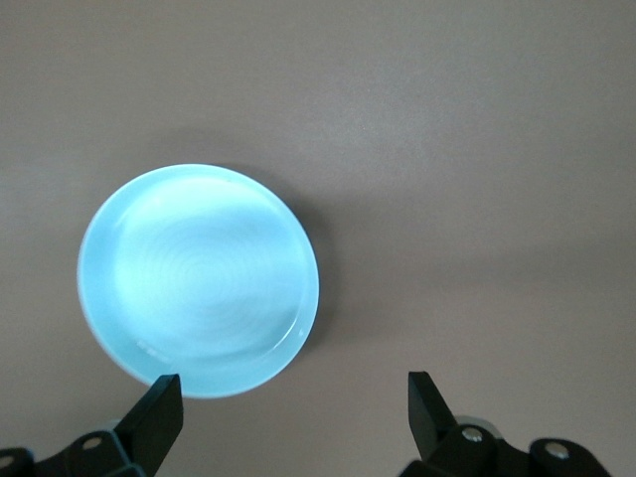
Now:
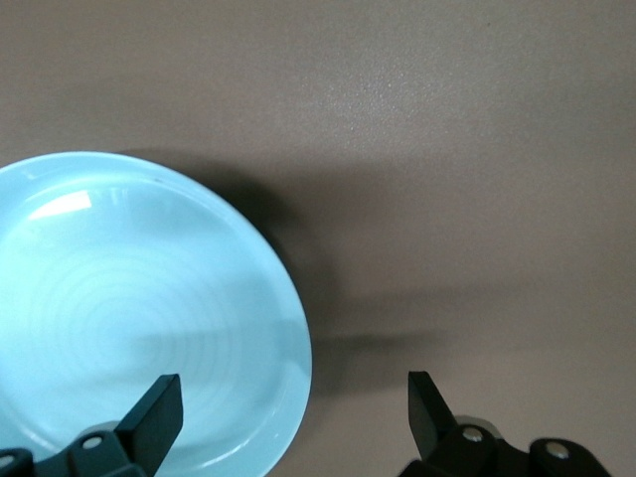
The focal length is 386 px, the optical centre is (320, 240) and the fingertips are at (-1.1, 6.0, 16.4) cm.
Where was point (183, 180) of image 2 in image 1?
[254, 184]
